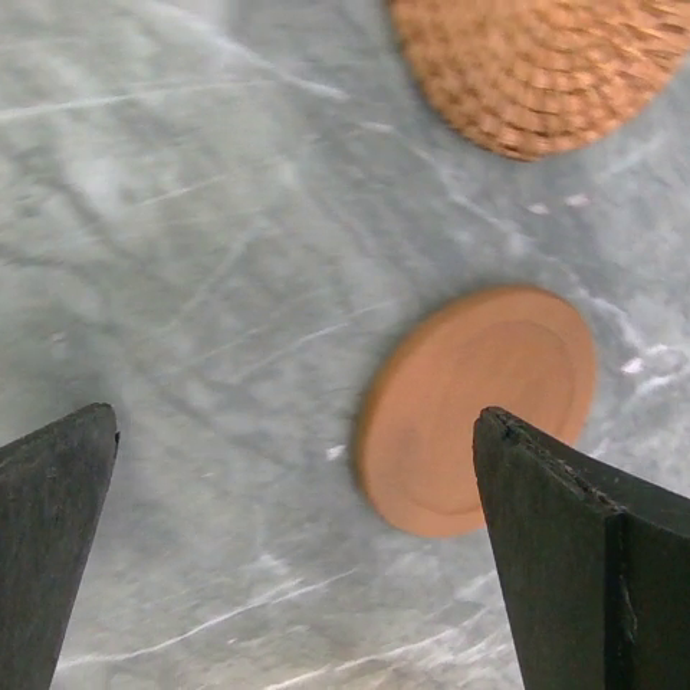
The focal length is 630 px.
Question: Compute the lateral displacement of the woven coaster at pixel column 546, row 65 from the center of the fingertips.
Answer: Right: 6.4 centimeters.

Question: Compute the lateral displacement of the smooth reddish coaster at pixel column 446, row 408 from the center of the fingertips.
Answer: Right: 4.5 centimeters.

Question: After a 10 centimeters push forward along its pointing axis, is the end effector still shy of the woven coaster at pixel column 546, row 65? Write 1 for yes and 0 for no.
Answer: 0

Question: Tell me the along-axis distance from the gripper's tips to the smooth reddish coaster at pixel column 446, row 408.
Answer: 2.5 centimeters.

